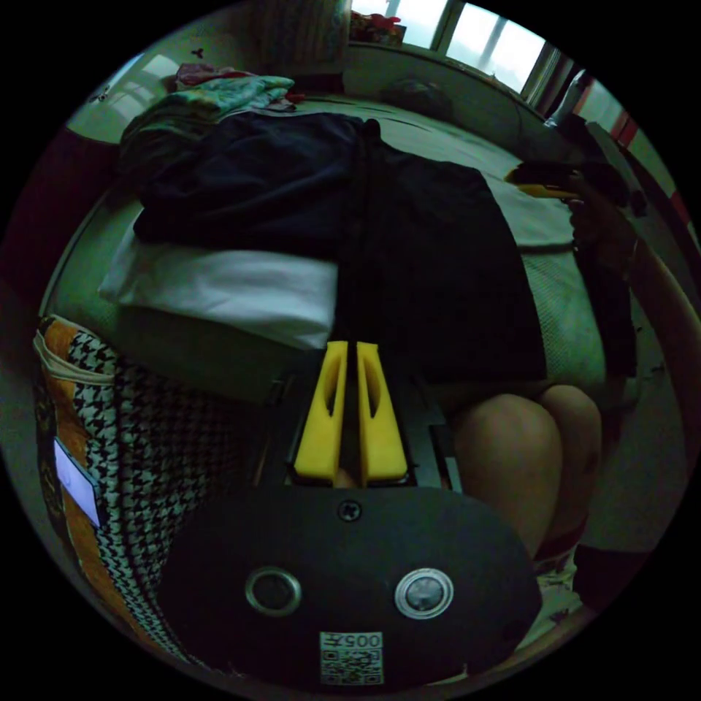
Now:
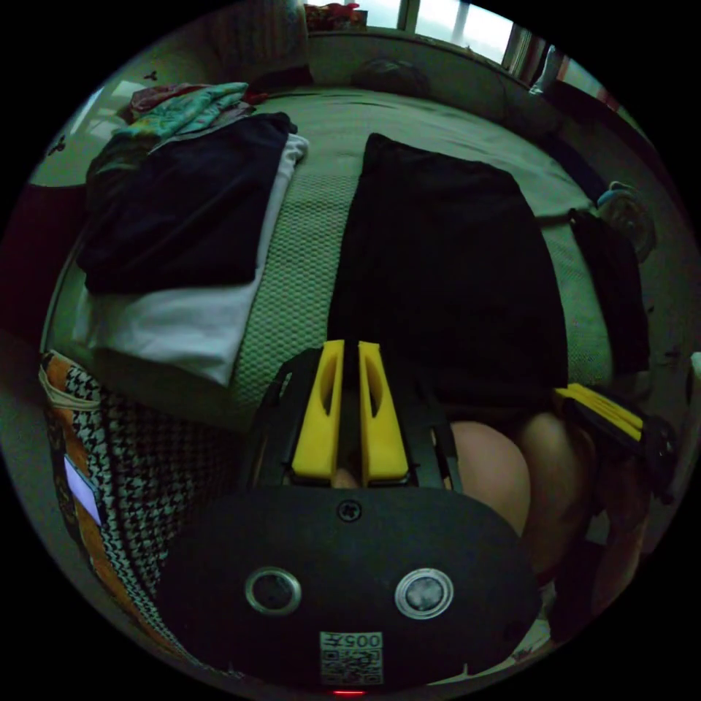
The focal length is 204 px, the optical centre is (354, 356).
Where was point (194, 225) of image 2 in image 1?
[291, 194]
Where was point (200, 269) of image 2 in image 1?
[298, 237]
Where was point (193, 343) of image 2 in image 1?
[288, 307]
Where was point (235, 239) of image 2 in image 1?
[334, 218]
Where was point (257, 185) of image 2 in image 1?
[351, 176]
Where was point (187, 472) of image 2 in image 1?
[200, 466]
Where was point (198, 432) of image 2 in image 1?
[216, 423]
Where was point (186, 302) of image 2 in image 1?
[277, 266]
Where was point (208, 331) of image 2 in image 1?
[306, 298]
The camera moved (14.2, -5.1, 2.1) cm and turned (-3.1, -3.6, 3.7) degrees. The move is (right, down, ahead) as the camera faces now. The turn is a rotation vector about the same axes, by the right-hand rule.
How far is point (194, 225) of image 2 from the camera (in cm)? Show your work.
Same point in image 1: (291, 194)
Lens distortion: too large to triangulate
Depth by eye ≈ 20.8 cm
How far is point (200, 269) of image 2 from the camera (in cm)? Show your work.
Same point in image 1: (298, 237)
Lens distortion: too large to triangulate
Depth by eye ≈ 22.2 cm
